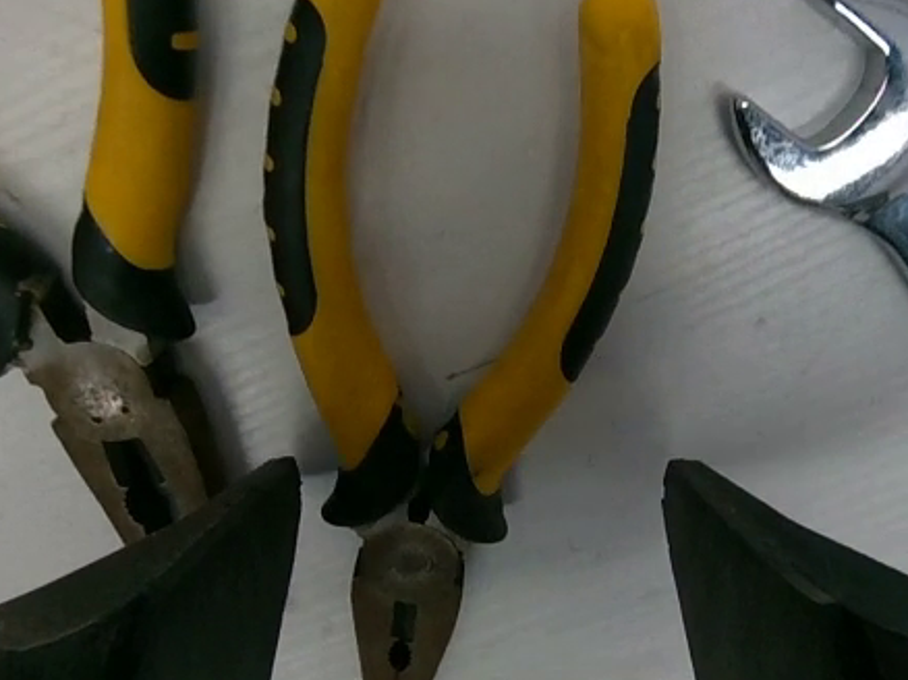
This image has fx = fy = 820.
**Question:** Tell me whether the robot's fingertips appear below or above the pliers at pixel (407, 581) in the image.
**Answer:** Above

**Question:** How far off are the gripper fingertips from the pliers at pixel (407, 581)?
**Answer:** ~0.9 in

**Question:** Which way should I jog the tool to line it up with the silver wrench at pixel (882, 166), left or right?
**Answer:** Right

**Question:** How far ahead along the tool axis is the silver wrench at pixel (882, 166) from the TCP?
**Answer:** ~1.1 in

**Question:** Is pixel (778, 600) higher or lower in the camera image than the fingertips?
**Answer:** Lower

